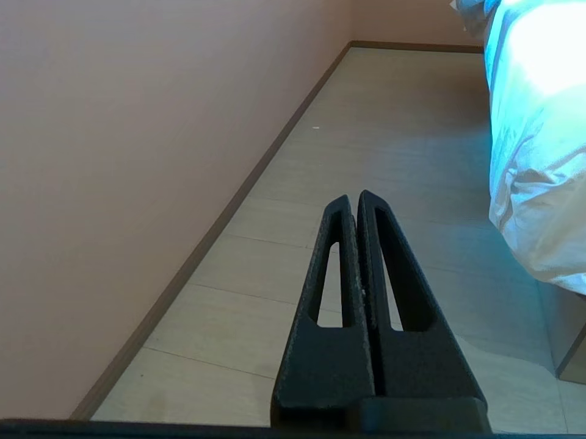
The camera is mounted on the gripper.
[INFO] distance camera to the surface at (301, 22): 1665 mm
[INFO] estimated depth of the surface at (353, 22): 2586 mm
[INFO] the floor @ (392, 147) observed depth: 1551 mm
